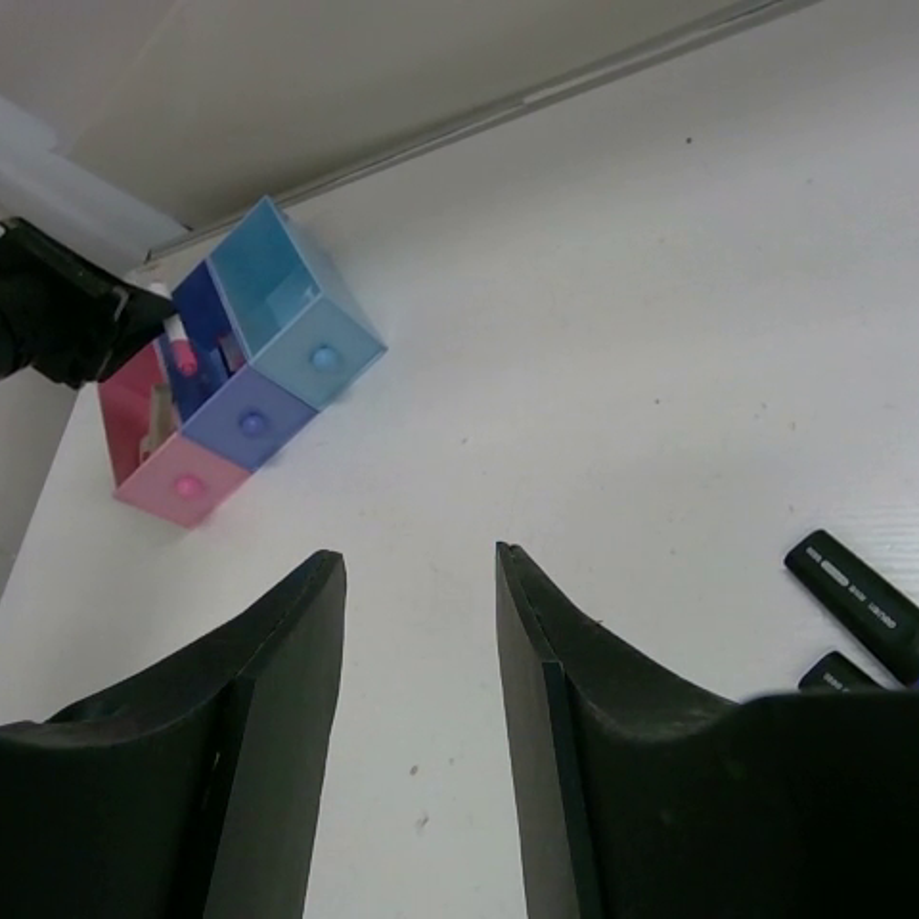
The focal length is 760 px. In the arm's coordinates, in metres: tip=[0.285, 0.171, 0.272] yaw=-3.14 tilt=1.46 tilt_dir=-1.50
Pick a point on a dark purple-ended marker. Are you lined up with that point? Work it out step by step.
Dark purple-ended marker: at (891, 627)
Going straight down, the gripper lands at: (752, 765)
Gap right in the image ≈ 0.069 m
Gap up in the image ≈ 0.044 m
Image right, in the arm's axes = (cos(yaw), sin(yaw)) = (cos(-3.14), sin(-3.14)) = (-1.000, -0.002)
Image up, in the arm's axes = (-sin(yaw), cos(yaw)) = (0.002, -1.000)
Move = gap right × image right + gap up × image up = 0.069 × (-1.000, -0.002) + 0.044 × (0.002, -1.000) = (-0.069, -0.044) m
New position = tip + move = (0.285, 0.171) + (-0.069, -0.044) = (0.216, 0.127) m
Length of the move = √((-0.069)² + (-0.044)²) = 0.082 m
Lined up (within 0.02 m)? 0.082 ≥ 0.02, so no
